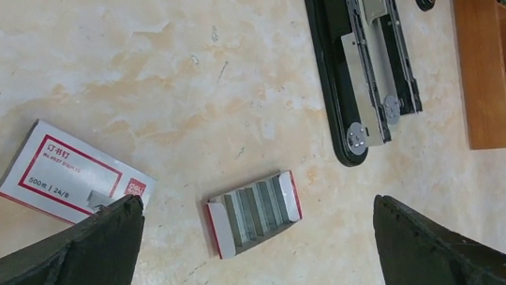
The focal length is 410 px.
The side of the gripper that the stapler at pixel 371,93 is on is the right.
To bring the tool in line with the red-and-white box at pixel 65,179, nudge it left.
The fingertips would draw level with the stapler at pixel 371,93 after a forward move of 0.172 m.
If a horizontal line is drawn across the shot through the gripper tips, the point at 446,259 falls below it.
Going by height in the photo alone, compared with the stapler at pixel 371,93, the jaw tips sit lower.
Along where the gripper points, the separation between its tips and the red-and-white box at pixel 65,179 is 0.035 m.
